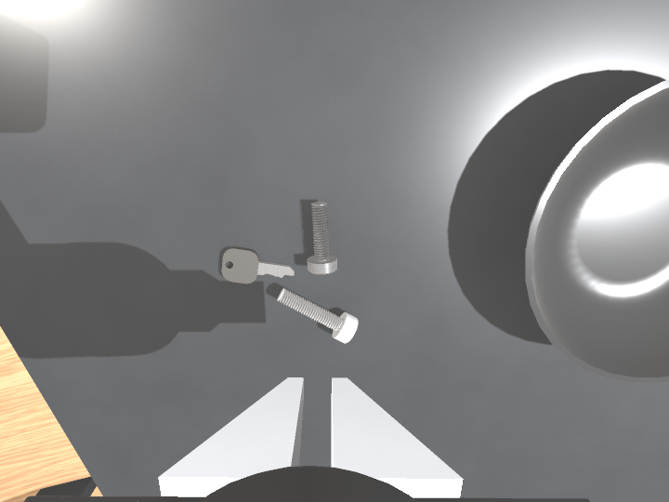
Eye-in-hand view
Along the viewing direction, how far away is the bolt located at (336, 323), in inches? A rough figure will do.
8
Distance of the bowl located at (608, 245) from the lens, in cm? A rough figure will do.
21
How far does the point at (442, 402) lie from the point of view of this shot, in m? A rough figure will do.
0.24
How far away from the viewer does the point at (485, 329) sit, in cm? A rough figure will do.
23
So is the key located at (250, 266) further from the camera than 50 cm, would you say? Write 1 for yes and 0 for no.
0
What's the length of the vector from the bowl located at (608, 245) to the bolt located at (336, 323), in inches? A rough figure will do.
6
